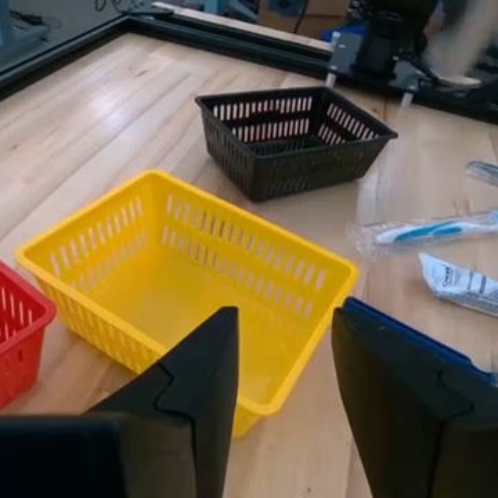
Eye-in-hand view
point-to-point distance the black bin near [316, 152]–the yellow bin near [162, 255] - 0.150 m.
distance camera to the yellow bin near [162, 255] - 0.317 m.
